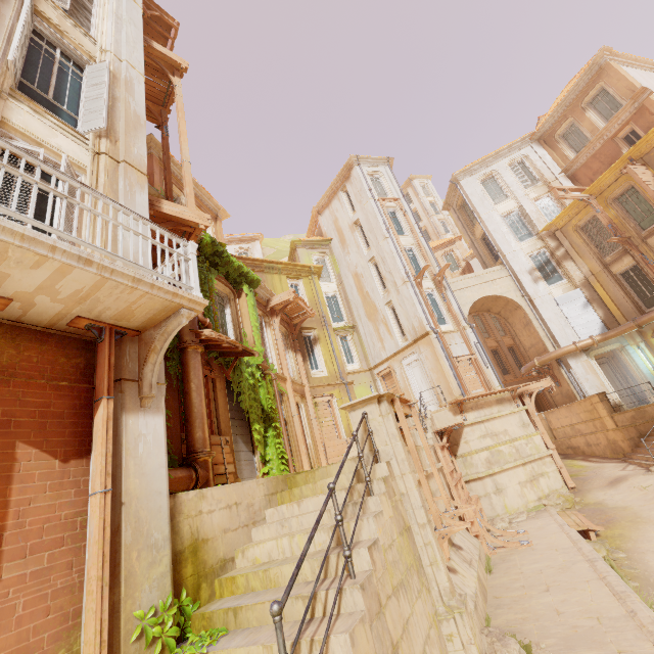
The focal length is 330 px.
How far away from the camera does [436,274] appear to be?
2198cm

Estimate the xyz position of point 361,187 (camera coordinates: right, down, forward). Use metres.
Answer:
(2.69, -10.96, 25.69)

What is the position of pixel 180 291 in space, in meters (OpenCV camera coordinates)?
(-2.02, -0.49, 4.51)

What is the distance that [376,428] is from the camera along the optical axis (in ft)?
21.3

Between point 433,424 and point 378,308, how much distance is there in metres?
10.5

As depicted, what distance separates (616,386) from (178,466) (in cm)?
2589

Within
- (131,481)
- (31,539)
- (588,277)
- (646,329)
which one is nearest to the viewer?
(31,539)

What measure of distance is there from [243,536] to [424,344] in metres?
16.4

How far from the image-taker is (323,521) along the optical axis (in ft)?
16.9

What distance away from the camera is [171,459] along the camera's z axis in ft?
23.9

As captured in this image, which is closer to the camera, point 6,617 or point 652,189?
point 6,617

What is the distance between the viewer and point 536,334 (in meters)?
21.6

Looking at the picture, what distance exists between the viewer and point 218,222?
2064 centimetres

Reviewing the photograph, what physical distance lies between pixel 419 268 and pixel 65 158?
68.8 ft

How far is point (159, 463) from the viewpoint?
443 cm

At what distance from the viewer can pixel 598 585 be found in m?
6.77

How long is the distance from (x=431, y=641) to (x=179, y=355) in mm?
7575

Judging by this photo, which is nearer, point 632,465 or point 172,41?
point 172,41

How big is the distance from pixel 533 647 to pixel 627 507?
391 inches

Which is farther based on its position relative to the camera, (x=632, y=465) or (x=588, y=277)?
(x=588, y=277)

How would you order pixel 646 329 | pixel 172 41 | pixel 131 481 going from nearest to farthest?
pixel 131 481
pixel 172 41
pixel 646 329

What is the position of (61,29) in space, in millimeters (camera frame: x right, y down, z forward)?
(-5797, -6512, 7148)

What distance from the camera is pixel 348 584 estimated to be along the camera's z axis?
3.54m
